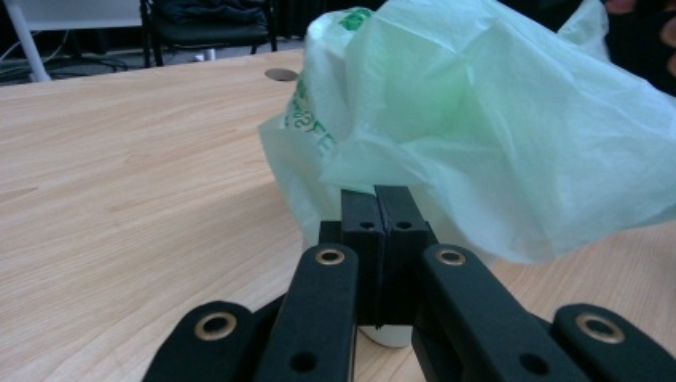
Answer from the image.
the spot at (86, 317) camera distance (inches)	7.7
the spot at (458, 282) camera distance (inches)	2.6
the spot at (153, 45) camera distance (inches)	42.5
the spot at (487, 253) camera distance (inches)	4.7
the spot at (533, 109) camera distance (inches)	4.1
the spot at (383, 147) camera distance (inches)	4.2
